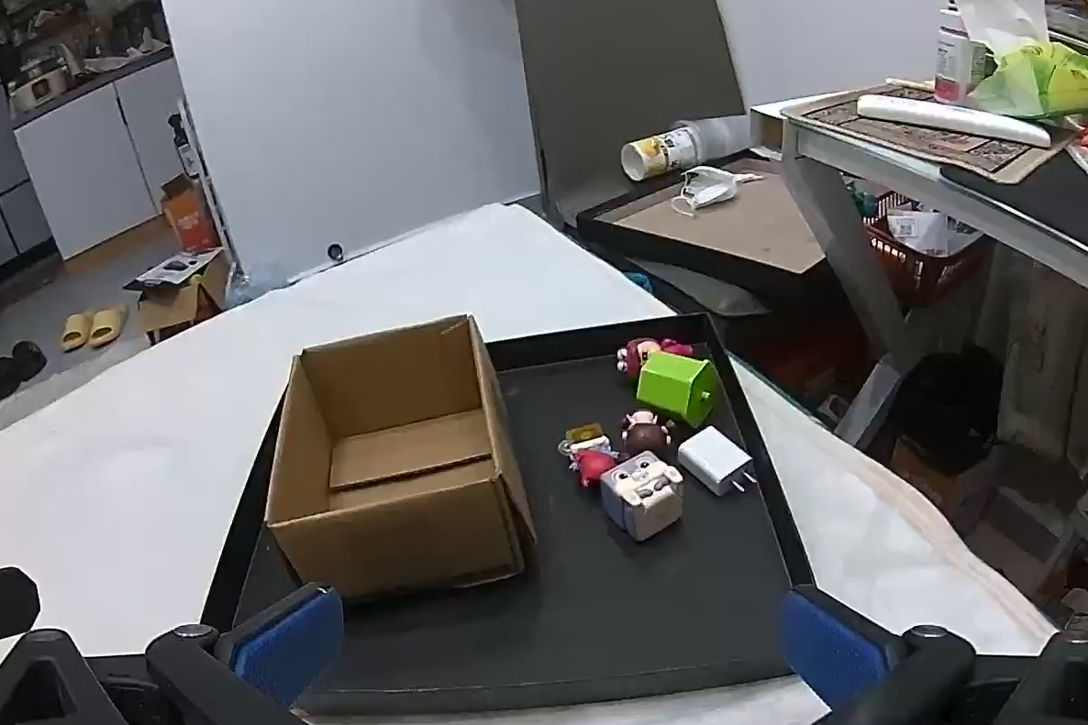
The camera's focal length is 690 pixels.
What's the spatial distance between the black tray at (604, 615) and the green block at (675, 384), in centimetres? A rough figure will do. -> 19
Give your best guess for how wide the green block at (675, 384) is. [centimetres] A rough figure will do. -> 6
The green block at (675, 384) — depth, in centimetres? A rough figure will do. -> 53
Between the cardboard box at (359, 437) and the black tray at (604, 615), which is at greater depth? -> cardboard box
